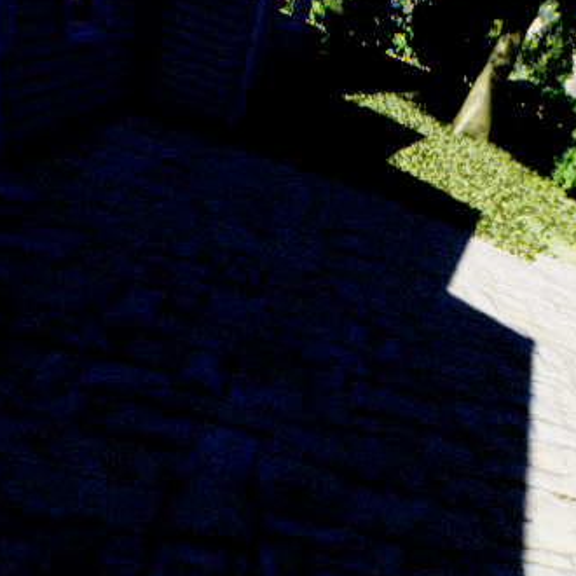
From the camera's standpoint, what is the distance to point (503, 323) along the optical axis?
564 centimetres

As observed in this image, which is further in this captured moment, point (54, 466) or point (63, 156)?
point (63, 156)

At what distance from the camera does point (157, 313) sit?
164 inches

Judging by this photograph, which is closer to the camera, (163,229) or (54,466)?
(54,466)

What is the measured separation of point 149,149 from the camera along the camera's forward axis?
7208 millimetres

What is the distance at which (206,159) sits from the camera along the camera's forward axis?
296 inches

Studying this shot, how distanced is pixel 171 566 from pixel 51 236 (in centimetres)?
305

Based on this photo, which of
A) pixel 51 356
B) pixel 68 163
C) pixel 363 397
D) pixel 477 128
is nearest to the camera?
pixel 51 356

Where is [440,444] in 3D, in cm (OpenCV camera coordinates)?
(104, 107, 361)

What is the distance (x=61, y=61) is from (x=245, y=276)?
9.99 feet

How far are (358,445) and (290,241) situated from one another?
9.74 ft

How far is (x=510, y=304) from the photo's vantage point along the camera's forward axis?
617 cm

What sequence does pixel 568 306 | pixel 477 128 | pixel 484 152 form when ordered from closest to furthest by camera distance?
pixel 568 306 < pixel 484 152 < pixel 477 128

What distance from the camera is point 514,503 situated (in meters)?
3.25

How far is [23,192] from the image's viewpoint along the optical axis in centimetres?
526

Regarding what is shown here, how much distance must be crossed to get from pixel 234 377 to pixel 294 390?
1.30 feet

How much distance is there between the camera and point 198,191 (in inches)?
255

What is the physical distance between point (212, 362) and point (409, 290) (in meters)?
2.64

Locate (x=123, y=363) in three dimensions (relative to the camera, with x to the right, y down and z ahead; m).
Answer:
(-0.96, 0.48, 3.58)

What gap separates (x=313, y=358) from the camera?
163 inches

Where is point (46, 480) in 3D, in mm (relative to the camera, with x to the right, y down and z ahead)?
(-1078, 895, 2713)

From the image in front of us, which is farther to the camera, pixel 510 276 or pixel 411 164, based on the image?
pixel 411 164

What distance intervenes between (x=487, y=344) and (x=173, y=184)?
3737 millimetres
